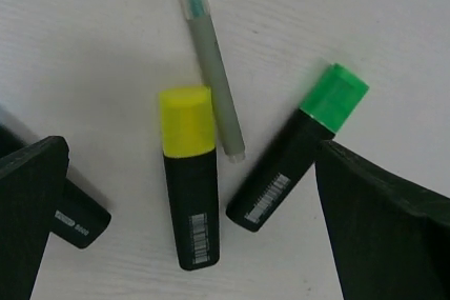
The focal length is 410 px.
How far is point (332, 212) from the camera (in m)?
0.129
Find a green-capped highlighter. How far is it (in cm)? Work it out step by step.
Location: (338, 93)
Opposite edges: (237, 223), (352, 73)
Apparent span = sqrt((352 - 237)^2 + (223 - 73)^2) = 189 px
Actual span ≈ 10.3 cm
Depth = focal length * actual span / apparent span = 410 * 10.3 / 189 = 22.3 cm
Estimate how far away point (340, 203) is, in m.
0.122
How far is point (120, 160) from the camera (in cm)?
21.2
